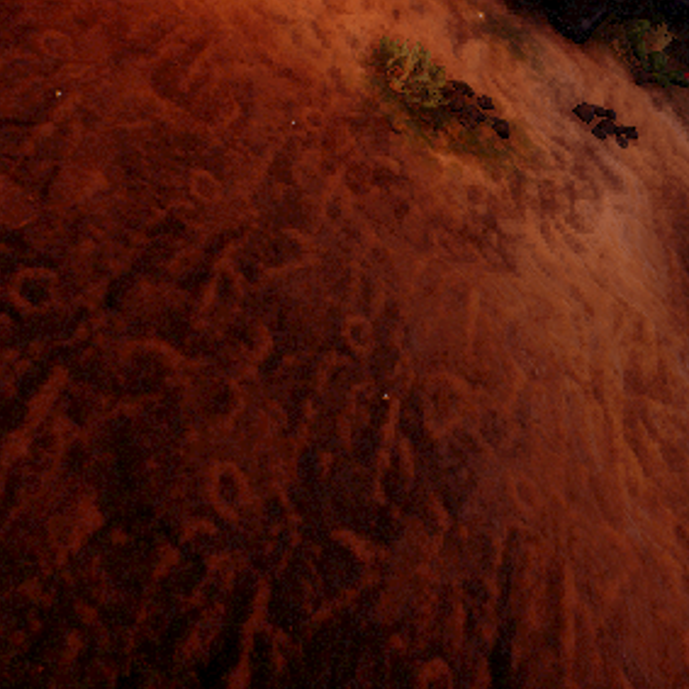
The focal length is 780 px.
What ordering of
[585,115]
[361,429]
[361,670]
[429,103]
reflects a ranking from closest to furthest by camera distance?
[361,670] < [361,429] < [429,103] < [585,115]

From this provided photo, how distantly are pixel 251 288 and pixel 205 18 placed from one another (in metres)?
1.86

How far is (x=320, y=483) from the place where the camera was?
10.2 feet

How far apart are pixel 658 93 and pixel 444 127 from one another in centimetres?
354

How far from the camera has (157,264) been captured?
321 cm

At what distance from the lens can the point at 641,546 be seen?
381 centimetres

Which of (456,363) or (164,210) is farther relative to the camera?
(456,363)

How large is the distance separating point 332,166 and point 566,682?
2543 millimetres

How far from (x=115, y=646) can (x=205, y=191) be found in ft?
6.23

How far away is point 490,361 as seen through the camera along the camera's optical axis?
393cm

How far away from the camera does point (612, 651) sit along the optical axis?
342 cm

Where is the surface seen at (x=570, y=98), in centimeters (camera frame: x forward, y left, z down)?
(614, -188, -205)

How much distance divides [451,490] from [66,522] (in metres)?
1.55

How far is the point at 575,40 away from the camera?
6851 mm

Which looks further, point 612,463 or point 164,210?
point 612,463

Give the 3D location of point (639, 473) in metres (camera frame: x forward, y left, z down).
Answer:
(4.06, -1.48, 0.60)

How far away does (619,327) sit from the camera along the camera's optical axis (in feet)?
15.4

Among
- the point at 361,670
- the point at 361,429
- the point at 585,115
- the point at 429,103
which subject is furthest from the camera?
the point at 585,115

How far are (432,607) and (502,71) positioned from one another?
4.17 meters

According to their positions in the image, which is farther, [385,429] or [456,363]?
[456,363]

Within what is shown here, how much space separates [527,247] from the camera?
4.64 meters

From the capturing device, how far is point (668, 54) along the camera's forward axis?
8.07m

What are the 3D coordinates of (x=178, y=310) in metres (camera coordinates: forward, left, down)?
(3.15, 0.66, -0.16)
